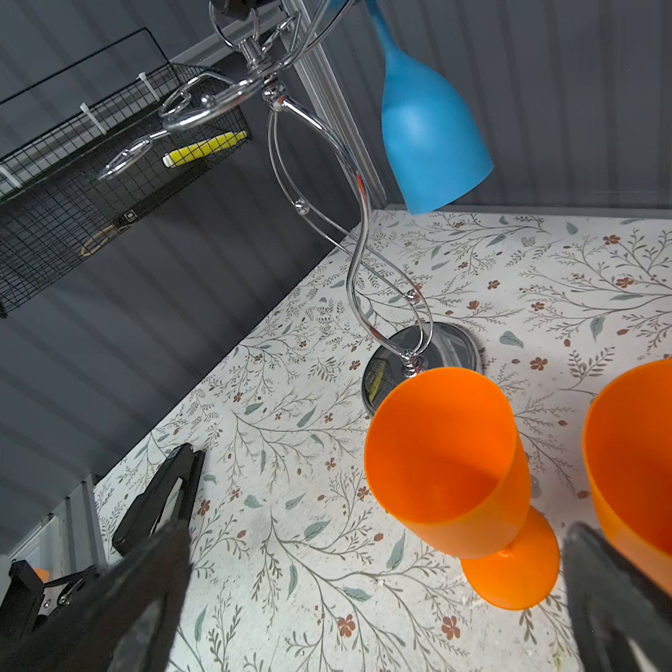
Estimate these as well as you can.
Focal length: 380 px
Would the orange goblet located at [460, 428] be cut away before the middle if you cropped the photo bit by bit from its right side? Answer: Yes.
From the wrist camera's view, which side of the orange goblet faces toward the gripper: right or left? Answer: Left.
